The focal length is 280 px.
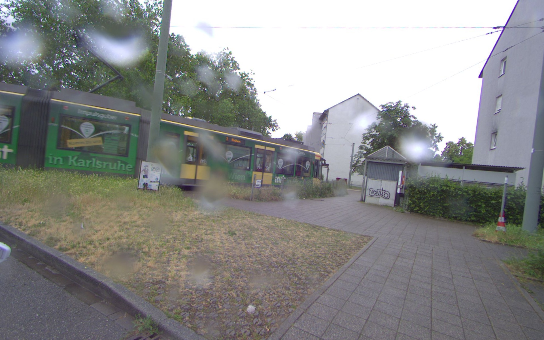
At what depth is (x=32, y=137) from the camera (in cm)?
993

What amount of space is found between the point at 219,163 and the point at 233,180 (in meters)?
1.37

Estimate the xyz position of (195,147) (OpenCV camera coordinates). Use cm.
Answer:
(-365, -137, 1318)

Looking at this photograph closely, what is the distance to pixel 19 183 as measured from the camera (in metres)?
6.64

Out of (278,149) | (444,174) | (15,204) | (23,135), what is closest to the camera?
(15,204)

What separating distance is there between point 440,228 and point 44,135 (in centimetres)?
1422

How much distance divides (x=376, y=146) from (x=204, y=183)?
3602 centimetres

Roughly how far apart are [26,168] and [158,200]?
564 centimetres

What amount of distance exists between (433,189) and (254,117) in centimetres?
3672

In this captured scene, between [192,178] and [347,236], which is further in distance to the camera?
[192,178]

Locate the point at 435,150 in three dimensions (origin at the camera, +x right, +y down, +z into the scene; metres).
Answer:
(38.20, -6.26, 65.72)

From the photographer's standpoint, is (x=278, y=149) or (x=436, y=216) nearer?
(x=436, y=216)

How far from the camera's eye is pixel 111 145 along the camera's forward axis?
11051 millimetres

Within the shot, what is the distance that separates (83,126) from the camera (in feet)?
34.7

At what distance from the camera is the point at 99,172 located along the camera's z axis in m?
10.9

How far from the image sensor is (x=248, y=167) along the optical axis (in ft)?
50.7

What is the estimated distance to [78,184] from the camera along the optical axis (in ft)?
25.9

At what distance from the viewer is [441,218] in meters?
11.9

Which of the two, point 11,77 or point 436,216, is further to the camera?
point 11,77

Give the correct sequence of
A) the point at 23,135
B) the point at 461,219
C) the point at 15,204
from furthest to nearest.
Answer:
the point at 461,219, the point at 23,135, the point at 15,204

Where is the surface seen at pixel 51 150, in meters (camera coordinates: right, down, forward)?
(-8.07, -0.95, 10.15)

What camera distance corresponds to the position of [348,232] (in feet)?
24.4

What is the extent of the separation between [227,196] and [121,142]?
4747mm
